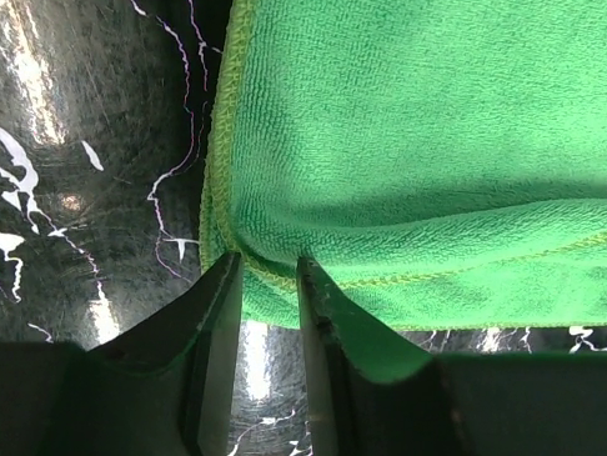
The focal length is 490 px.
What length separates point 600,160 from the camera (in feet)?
0.57

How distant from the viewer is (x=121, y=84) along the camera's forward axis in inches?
4.84

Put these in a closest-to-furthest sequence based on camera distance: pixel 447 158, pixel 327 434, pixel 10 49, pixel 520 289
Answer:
1. pixel 327 434
2. pixel 10 49
3. pixel 447 158
4. pixel 520 289

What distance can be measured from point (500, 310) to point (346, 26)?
136mm

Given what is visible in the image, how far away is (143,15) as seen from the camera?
0.377 ft

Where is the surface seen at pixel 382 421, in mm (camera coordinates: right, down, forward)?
(8, 19, 50)

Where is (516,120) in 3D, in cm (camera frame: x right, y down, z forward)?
(6.7, -3.4, 15.4)

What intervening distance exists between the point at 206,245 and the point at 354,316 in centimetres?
6.9

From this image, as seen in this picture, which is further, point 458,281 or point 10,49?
point 458,281

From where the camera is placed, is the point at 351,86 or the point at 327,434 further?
the point at 351,86

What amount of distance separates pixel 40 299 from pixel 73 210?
0.122 ft

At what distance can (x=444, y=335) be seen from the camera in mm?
220

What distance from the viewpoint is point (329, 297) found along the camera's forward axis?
10.6 cm

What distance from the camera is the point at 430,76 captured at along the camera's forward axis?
0.451 feet

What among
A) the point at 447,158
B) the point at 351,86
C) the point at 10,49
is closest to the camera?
the point at 10,49

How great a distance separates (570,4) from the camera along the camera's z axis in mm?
135

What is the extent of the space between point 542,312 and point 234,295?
0.15 m

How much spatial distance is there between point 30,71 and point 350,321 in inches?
3.86

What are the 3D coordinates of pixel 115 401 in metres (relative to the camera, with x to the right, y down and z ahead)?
(-0.018, 0.016, 0.046)

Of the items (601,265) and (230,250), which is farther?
(601,265)

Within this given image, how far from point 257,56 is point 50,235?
0.08 meters

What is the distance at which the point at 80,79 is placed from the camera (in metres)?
0.12

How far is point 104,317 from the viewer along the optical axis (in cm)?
16.7
